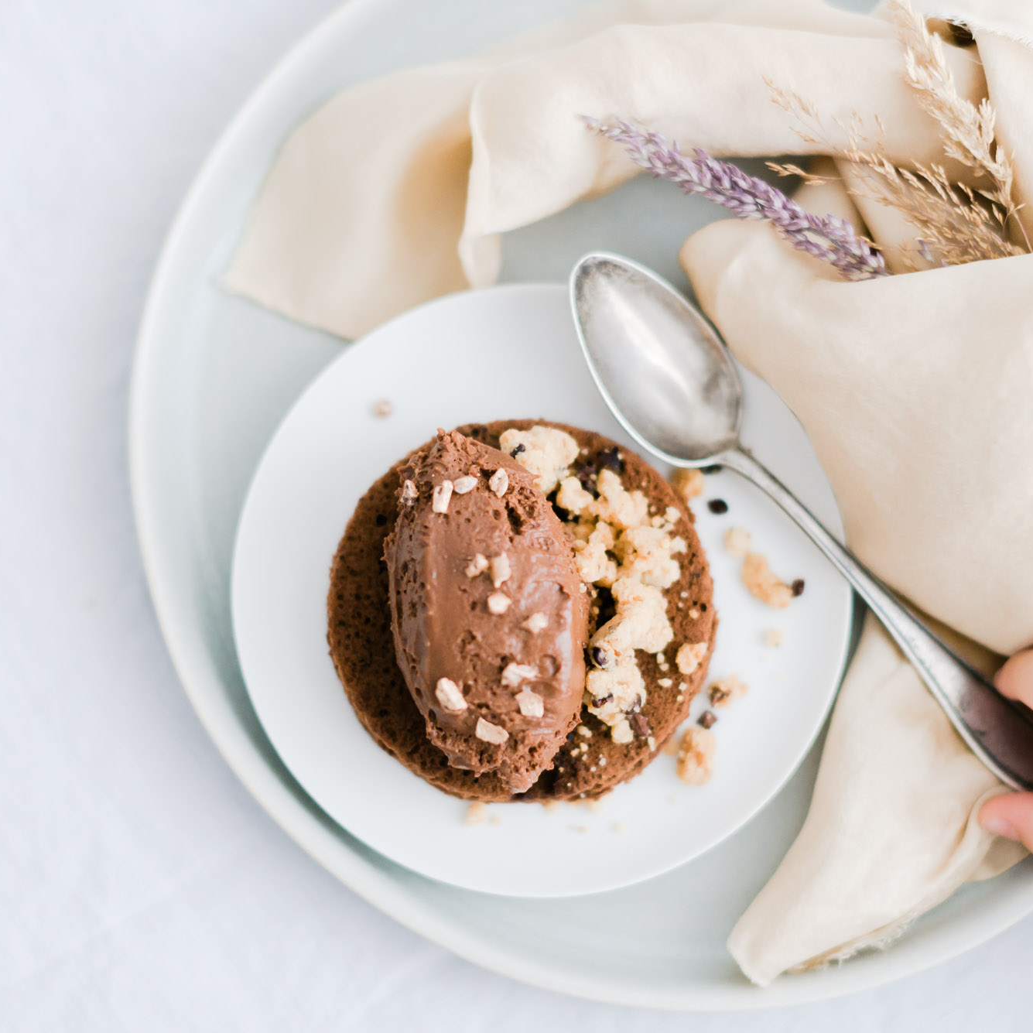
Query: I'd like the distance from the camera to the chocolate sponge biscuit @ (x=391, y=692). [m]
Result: ~0.229 metres
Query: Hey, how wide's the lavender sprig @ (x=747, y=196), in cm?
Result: ~0.9 centimetres
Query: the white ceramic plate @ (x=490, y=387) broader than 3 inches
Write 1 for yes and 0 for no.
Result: 1
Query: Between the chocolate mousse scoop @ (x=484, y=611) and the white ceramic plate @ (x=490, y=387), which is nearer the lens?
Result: The chocolate mousse scoop
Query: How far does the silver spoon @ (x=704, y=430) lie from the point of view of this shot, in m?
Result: ~0.240 metres
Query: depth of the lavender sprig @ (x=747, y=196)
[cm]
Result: ~22.4 centimetres
